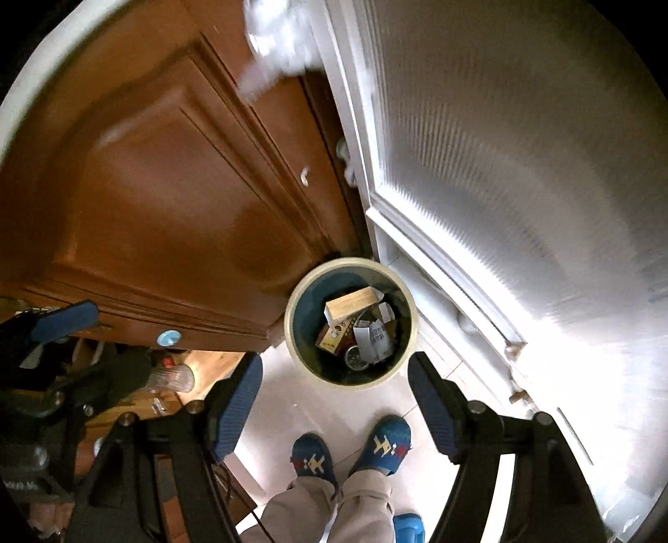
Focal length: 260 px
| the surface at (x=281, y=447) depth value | 62 cm. |
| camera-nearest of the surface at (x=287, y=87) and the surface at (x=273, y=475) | The surface at (x=287, y=87). |
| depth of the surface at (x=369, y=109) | 16 cm. |
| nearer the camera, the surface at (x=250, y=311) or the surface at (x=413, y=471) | The surface at (x=250, y=311). |
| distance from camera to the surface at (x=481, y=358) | 48 cm. |
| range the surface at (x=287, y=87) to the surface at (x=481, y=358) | 58 cm. |
